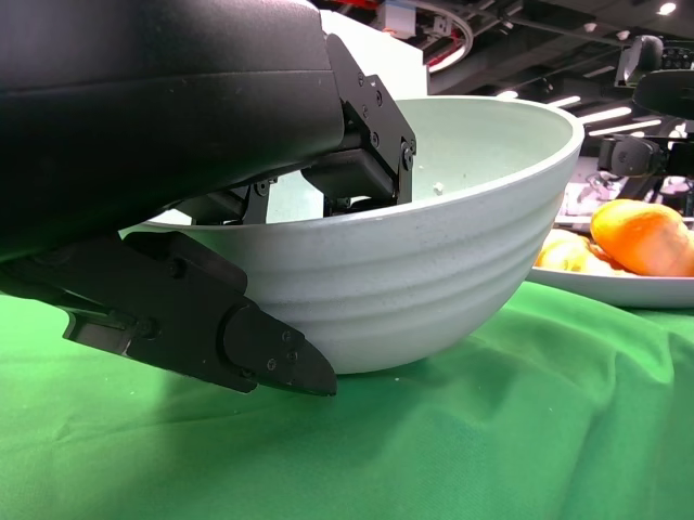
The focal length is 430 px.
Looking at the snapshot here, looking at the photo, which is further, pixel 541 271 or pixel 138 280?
pixel 541 271

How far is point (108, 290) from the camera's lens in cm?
8.1

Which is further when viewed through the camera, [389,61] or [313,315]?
[389,61]

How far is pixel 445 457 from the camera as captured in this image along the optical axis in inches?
5.16

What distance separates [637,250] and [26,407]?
14.97 inches

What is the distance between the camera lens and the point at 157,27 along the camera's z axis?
6.6 centimetres

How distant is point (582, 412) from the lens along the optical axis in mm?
165

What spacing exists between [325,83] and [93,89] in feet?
0.162

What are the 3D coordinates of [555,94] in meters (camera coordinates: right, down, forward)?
(2.853, -2.355, 5.948)

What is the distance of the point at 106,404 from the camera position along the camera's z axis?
15.9 cm

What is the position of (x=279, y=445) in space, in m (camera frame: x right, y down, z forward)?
(-0.023, 0.058, 0.132)

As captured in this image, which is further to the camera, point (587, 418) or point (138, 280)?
point (587, 418)

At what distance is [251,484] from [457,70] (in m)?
6.372

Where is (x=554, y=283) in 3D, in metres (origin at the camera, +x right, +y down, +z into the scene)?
(0.148, 0.016, 0.311)

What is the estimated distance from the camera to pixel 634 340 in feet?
0.706

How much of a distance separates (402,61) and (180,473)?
2.824 meters

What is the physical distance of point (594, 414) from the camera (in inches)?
6.54

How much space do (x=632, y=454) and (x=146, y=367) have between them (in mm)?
205

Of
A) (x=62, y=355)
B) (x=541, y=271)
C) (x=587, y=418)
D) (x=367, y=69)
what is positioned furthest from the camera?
(x=367, y=69)

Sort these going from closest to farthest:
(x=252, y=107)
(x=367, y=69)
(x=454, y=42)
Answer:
(x=252, y=107), (x=367, y=69), (x=454, y=42)

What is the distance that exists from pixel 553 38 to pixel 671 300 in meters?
5.913

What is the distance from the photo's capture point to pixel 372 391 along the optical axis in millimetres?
169

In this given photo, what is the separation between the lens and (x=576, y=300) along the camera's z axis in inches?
10.70
